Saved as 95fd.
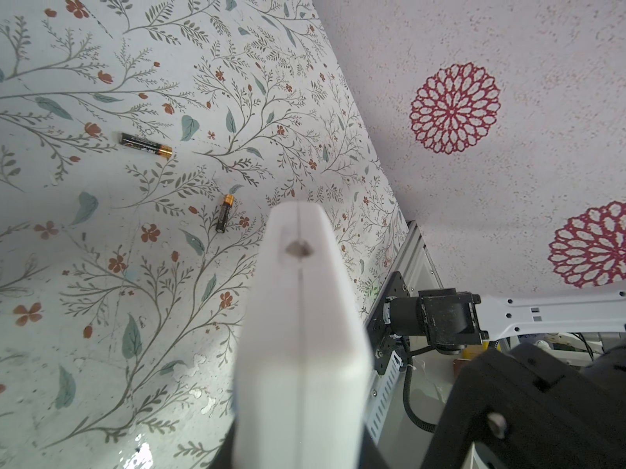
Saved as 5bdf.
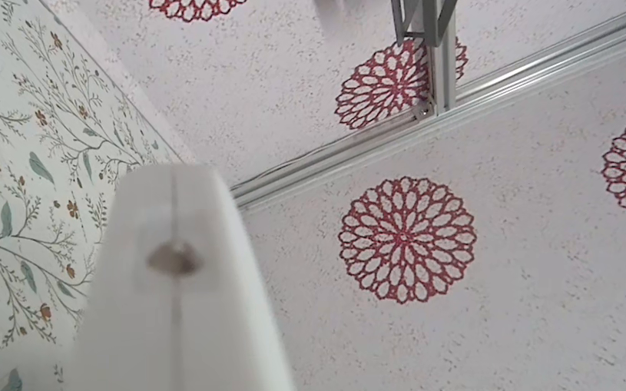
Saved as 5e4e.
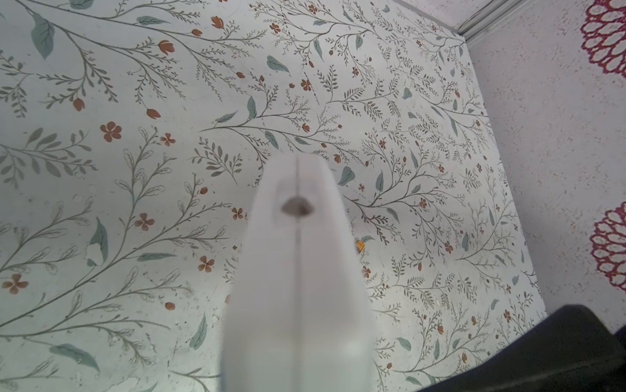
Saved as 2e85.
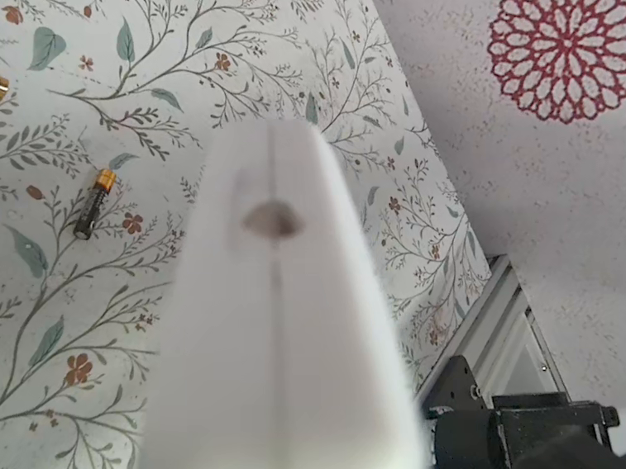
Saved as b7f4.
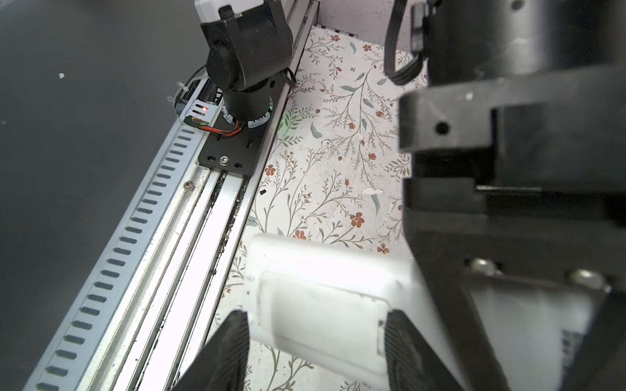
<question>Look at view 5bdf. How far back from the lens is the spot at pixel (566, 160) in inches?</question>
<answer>about 35.9 inches</answer>
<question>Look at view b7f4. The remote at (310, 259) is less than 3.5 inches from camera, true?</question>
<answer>no</answer>
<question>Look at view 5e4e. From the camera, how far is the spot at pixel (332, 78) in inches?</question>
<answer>about 16.8 inches</answer>
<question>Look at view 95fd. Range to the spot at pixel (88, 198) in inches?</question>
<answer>about 8.0 inches</answer>
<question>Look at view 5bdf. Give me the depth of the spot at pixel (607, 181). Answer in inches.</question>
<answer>about 34.9 inches</answer>
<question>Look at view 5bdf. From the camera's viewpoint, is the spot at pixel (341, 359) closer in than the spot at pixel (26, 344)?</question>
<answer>no</answer>
